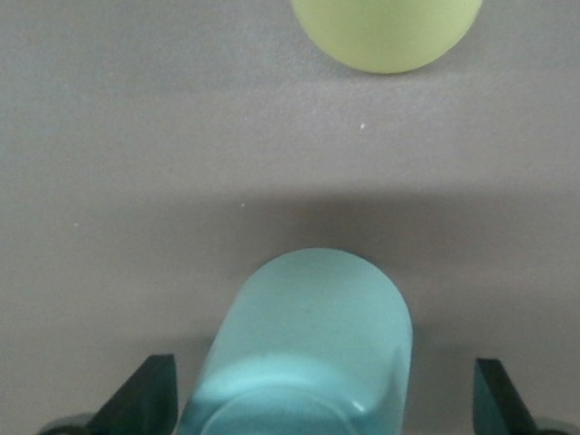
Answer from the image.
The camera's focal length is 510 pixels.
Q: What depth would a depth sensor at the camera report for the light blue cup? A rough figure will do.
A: 0.12 meters
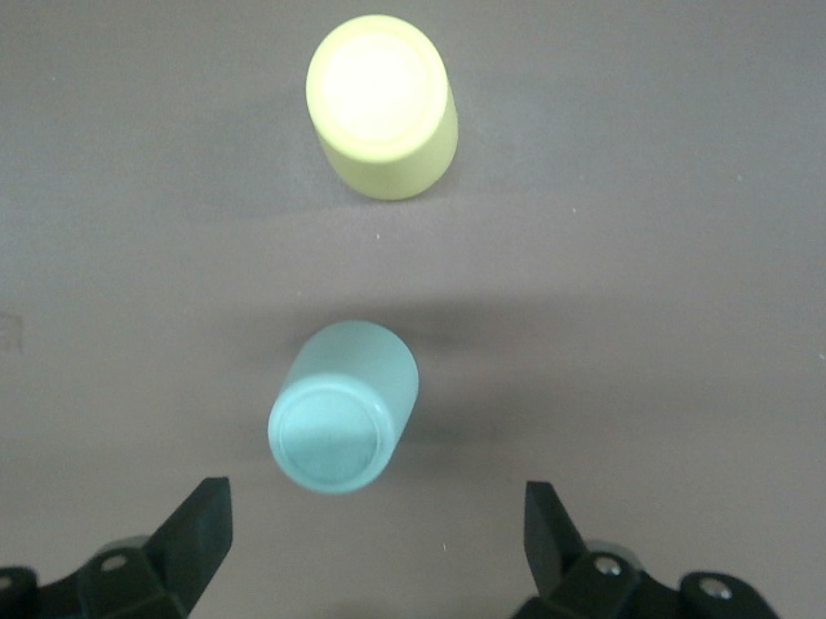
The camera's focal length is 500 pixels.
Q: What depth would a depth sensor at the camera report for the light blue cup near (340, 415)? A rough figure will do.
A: 0.21 meters
